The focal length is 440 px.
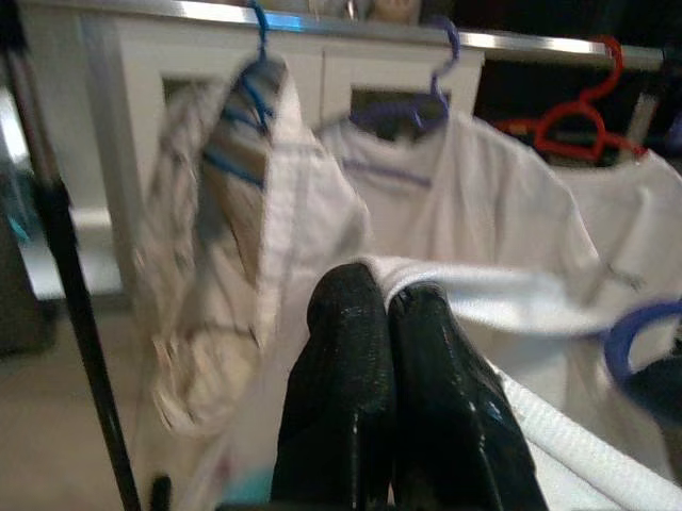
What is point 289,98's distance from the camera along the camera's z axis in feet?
1.24

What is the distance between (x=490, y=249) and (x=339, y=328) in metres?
0.45

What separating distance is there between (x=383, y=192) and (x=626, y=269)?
0.31 m

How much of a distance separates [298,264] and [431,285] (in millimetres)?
301

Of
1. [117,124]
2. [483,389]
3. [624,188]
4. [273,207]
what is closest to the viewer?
[483,389]

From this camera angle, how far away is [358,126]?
0.51 m

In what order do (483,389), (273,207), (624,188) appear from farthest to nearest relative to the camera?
(624,188) > (273,207) > (483,389)

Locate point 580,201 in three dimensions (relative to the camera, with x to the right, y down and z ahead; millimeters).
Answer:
(288, -64, 523)

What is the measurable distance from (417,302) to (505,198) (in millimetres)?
414

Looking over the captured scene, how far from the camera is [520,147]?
0.44 meters

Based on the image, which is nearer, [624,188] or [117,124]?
[624,188]

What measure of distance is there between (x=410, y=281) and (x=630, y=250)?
1.767 feet

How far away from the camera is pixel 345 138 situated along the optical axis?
0.51 meters

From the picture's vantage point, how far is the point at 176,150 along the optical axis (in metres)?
0.44

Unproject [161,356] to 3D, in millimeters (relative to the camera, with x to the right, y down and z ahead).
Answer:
(-204, 114, 481)

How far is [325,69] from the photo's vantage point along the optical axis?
2.741ft

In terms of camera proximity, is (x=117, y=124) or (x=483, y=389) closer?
(x=483, y=389)

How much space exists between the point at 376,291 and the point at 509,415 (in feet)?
0.10

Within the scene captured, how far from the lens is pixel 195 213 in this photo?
0.46 meters

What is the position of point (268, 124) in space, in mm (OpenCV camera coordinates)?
(-69, -119, 393)

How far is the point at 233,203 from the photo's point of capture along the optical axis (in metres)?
0.43

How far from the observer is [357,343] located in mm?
66

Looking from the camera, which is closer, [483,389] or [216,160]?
[483,389]
